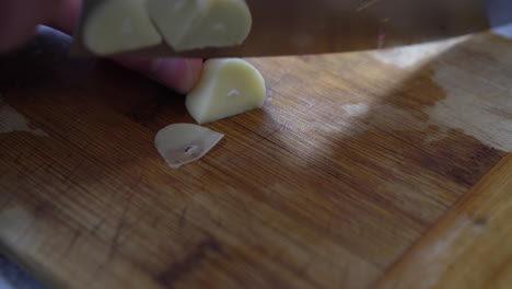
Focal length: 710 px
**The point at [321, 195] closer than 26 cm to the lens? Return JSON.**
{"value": true}

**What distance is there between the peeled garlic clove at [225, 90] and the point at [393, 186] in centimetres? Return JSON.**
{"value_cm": 4.2}

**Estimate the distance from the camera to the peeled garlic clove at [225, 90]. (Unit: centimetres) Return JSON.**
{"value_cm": 15.8}

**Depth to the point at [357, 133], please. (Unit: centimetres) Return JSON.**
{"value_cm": 15.9}

